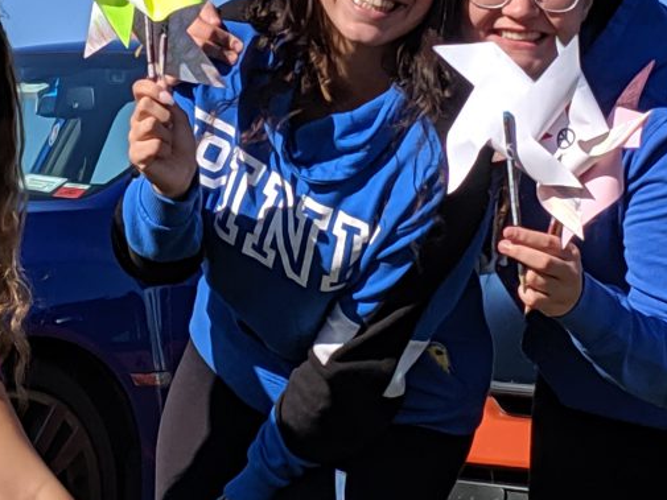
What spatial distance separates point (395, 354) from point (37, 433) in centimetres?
235

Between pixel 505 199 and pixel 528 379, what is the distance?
126 centimetres

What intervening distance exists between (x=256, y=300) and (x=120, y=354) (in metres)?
2.25

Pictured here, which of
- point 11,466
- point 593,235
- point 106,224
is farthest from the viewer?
point 106,224

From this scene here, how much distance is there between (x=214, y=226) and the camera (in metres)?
3.19

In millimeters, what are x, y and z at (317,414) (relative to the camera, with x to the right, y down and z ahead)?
(-29, 302, 3027)

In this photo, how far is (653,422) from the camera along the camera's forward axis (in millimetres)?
3140

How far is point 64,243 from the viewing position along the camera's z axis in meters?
5.28

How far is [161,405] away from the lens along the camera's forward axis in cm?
549

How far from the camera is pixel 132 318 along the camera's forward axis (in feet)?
17.7

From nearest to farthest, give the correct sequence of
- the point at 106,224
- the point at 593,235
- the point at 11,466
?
1. the point at 11,466
2. the point at 593,235
3. the point at 106,224

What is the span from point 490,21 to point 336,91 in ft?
1.14

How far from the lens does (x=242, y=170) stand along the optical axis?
3.19m

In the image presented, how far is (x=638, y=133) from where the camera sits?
9.08 ft

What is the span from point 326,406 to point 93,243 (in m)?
2.48

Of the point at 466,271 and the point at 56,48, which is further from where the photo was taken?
the point at 56,48

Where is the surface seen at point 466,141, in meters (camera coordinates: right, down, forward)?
(0.22, -0.18, 2.77)

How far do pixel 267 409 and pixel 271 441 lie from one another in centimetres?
20

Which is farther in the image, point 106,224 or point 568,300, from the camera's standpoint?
point 106,224

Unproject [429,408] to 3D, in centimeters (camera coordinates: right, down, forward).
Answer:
(19, 30, 318)

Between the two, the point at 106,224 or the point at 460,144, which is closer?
the point at 460,144

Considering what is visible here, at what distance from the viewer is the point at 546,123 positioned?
2.70 meters

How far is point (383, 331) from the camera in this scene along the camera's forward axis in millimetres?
3029
